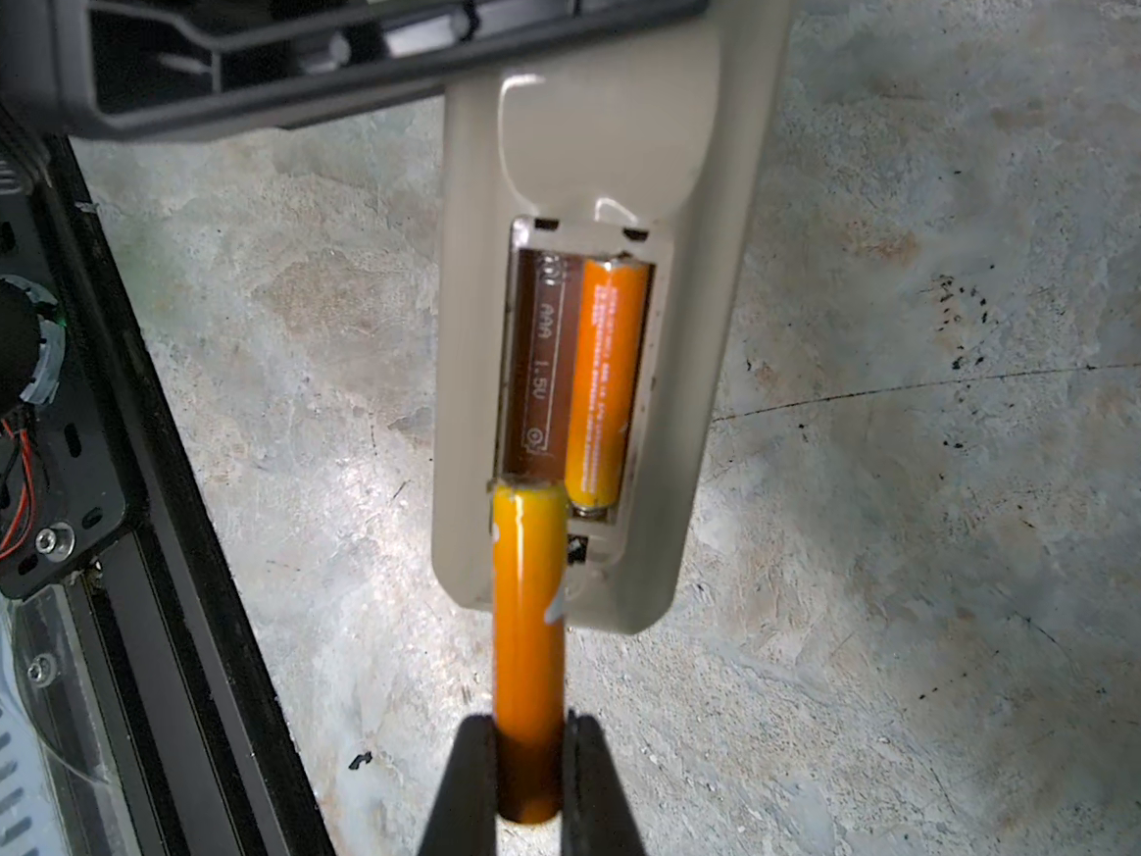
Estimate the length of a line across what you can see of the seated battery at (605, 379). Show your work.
True span ~ 4.3 cm
Edges: (592, 513), (619, 255)
Span in the image = sqrt((619 - 592)**2 + (513 - 255)**2) = 259 px
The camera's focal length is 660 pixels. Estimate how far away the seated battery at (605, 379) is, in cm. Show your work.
Distance from the camera = focal length * true span / span in the image = 660 * 4.3 / 259 = 11.0 cm
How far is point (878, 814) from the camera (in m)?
0.20
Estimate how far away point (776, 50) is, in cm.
9.1
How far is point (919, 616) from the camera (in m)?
0.21
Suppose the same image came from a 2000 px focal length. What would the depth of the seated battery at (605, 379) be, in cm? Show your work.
Distance from the camera = focal length * true span / span in the image = 2000 * 4.3 / 259 = 33.2 cm
